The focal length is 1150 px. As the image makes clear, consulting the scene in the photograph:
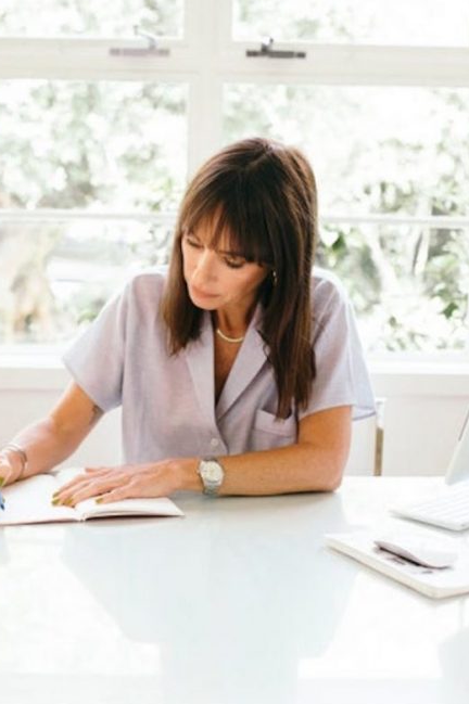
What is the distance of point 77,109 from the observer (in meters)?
2.96

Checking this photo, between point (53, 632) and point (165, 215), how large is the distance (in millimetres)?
1933

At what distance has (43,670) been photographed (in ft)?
3.53

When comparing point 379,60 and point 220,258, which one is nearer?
point 220,258

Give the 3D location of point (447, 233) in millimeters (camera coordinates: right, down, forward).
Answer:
(568, -316, 3089)

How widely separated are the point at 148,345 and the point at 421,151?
134 cm

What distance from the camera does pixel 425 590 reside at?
135 cm

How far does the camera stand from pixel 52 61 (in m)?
2.91

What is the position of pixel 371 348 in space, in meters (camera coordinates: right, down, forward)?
(0.37, -0.01, 3.09)

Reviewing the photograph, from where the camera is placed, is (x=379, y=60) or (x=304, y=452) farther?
(x=379, y=60)

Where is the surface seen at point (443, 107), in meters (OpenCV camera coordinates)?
(0.55, -0.64, 3.02)

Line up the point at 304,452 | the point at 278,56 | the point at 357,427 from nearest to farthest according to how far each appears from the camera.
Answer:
1. the point at 304,452
2. the point at 357,427
3. the point at 278,56

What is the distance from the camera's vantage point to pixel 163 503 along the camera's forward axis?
1.65m

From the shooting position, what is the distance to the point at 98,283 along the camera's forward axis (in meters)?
3.03

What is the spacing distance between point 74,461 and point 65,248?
0.56 m

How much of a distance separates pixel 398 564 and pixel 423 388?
1.52m

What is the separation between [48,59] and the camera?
290cm

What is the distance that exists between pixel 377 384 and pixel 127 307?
1079 mm

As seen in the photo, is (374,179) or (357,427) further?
(374,179)

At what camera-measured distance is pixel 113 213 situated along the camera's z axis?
2995mm

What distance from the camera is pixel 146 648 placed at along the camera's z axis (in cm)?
114

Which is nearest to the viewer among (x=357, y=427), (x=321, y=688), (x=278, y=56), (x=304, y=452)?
(x=321, y=688)

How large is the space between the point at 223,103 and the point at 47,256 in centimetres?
61
